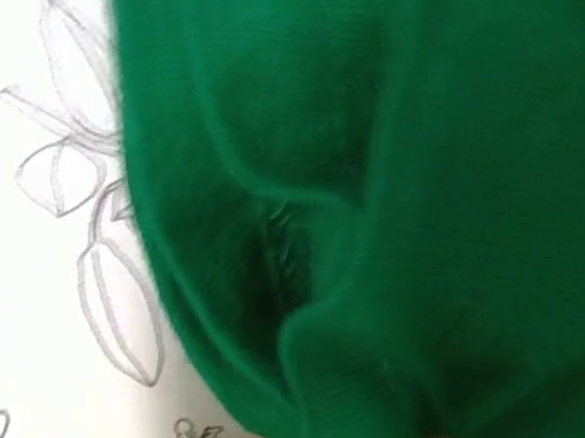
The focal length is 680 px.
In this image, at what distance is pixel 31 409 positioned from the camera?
9.2 centimetres

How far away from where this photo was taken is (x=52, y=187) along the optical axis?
3.38 inches

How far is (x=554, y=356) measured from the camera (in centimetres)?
8.9

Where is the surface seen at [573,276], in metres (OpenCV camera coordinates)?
(0.038, 0.008, 0.087)

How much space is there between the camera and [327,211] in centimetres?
8.4

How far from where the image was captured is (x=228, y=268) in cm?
8.6

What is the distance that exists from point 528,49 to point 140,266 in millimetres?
56

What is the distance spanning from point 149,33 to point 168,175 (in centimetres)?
1.7

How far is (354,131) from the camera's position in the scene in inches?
3.26

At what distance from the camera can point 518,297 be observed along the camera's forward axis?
0.09m

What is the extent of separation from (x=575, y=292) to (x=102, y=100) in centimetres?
6.5

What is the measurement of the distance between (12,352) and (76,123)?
0.101ft

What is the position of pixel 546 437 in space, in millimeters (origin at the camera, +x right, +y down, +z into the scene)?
(35, 30, 91)

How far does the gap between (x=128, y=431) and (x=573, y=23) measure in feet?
0.26

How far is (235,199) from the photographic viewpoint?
0.279 ft

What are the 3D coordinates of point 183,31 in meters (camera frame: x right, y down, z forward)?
(-0.013, -0.022, 0.081)

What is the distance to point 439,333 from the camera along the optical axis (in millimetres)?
87

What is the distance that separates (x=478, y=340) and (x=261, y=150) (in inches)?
1.50
